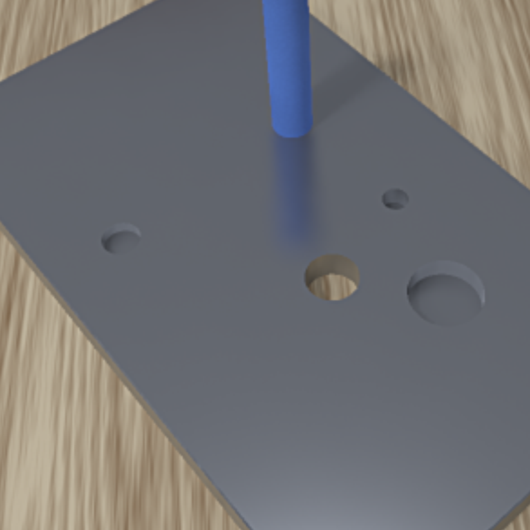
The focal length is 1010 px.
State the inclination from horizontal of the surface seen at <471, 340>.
0°
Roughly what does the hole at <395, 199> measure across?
0.8 centimetres
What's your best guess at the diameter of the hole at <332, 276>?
1.5 centimetres
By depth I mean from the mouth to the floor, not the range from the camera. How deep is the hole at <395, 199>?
0.7 centimetres
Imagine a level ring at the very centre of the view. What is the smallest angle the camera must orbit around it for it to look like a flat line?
56°
